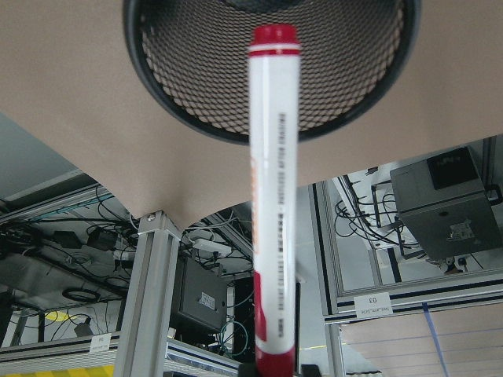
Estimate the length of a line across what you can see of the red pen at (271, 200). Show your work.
Physical size ≈ 1.3 cm
Endpoints: (251, 200), (295, 200)
Apparent size = 295 - 251 = 44 px
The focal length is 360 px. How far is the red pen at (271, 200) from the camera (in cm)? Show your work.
Distance = focal length × physical size / apparent size = 360 × 1.3 / 44 = 10.6 cm
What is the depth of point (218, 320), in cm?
206.5
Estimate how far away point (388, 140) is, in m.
0.300
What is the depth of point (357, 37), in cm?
14.9
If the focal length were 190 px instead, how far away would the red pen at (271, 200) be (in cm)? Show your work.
Distance = focal length × physical size / apparent size = 190 × 1.3 / 44 = 5.6 cm
